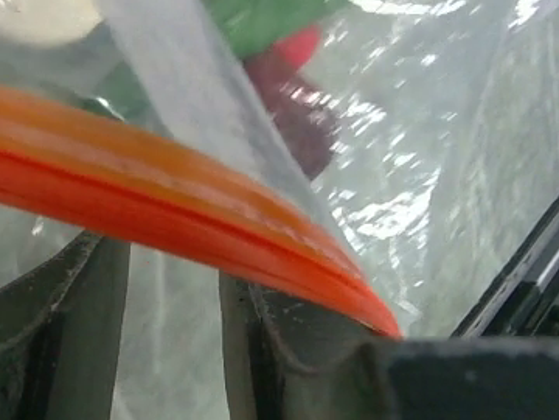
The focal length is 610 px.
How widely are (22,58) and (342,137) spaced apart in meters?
0.155

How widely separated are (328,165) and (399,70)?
0.075 m

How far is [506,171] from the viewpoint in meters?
0.406

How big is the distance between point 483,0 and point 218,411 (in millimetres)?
287

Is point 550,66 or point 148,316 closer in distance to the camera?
point 148,316

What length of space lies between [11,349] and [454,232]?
0.320 m

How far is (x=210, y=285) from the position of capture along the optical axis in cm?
22.8

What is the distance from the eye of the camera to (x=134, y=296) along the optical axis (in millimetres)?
203

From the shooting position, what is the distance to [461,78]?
1.179 ft

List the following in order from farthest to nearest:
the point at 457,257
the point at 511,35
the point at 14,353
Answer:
the point at 511,35 → the point at 457,257 → the point at 14,353

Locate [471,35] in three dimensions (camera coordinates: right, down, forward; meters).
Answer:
(0.112, -0.103, 0.366)

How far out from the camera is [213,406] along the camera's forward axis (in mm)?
232

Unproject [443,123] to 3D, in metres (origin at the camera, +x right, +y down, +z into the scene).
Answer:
(0.089, -0.048, 0.347)

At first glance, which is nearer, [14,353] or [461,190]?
[14,353]

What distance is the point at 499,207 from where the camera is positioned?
39.8 cm

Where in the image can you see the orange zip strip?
[13, 142]

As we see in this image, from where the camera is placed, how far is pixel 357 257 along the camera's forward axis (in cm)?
29.2

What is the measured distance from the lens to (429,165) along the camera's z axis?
337 mm
